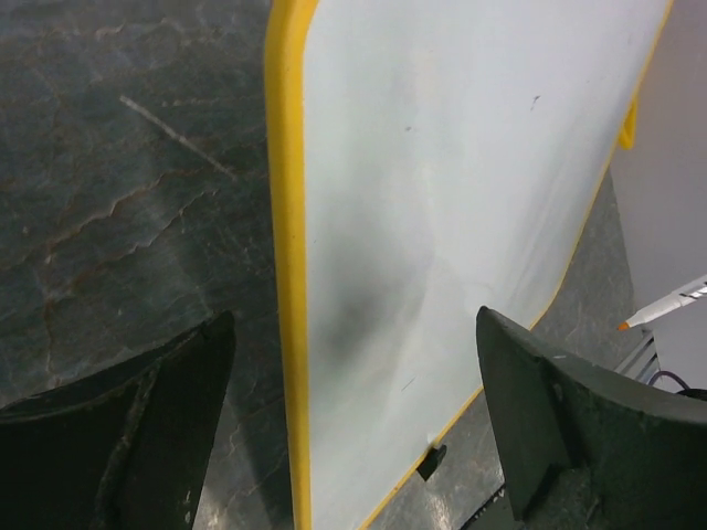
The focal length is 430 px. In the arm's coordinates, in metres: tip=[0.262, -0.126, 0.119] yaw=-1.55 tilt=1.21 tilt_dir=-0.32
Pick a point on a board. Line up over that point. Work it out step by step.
Board: at (443, 133)
Going straight down, the gripper lands at: (353, 322)
Offset right in the image ≈ 0.005 m
Offset up in the image ≈ 0.057 m
Image right, in the arm's axes = (cos(yaw), sin(yaw)) = (cos(-1.55), sin(-1.55)) = (0.021, -1.000)
Image up, in the arm's axes = (-sin(yaw), cos(yaw)) = (1.000, 0.021)
Move = offset right · image right + offset up · image up = 0.005 · (0.021, -1.000) + 0.057 · (1.000, 0.021) = (0.057, -0.004) m
New position = tip + move = (0.262, -0.126) + (0.057, -0.004) = (0.319, -0.130) m
Length of the move = √(0.057² + (-0.004)²) = 0.057 m
Lined up to begin with (within 0.02 m)? 0.057 ≥ 0.02, so no
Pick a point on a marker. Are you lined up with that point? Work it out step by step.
Marker: at (668, 306)
Going straight down, the gripper lands at: (353, 322)
Offset right in the image ≈ 0.204 m
Offset up in the image ≈ 0.016 m
Image right, in the arm's axes = (cos(yaw), sin(yaw)) = (cos(-1.55), sin(-1.55)) = (0.021, -1.000)
Image up, in the arm's axes = (-sin(yaw), cos(yaw)) = (1.000, 0.021)
Move = offset right · image right + offset up · image up = 0.204 · (0.021, -1.000) + 0.016 · (1.000, 0.021) = (0.020, -0.204) m
New position = tip + move = (0.262, -0.126) + (0.020, -0.204) = (0.282, -0.330) m
Length of the move = √(0.020² + (-0.204)²) = 0.205 m
Lined up (within 0.02 m)? 0.205 ≥ 0.02, so no
